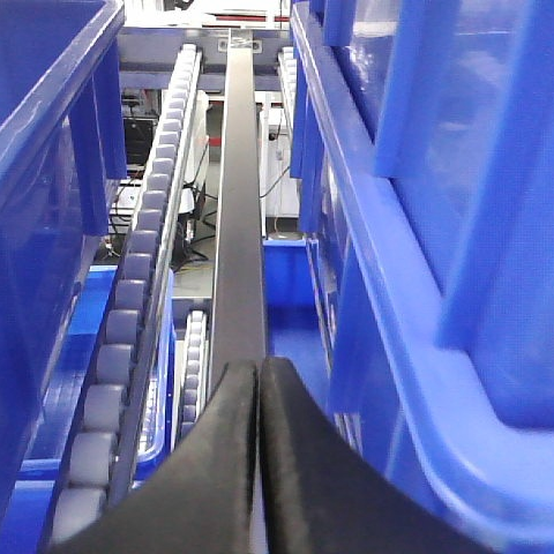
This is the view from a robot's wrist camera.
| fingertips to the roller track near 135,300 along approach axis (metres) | 0.27 |
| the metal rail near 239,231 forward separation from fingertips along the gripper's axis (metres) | 0.39 |
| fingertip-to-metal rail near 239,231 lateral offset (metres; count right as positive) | -0.01 |
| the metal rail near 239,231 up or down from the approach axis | down |
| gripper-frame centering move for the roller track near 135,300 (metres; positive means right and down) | [-0.08, 0.10] |
